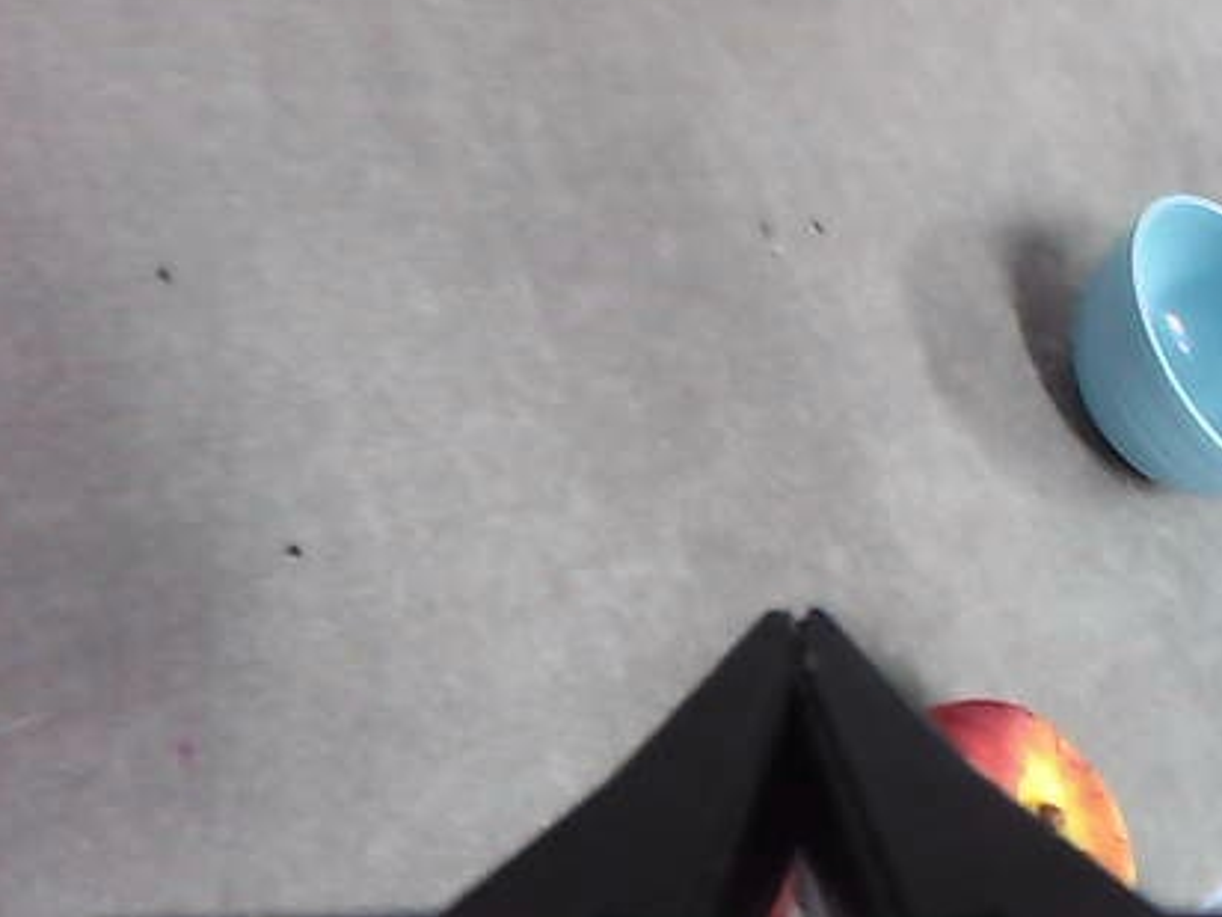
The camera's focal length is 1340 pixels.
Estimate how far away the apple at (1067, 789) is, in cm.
34.3
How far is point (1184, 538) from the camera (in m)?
0.517
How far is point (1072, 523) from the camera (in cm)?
48.0
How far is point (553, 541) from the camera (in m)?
0.350
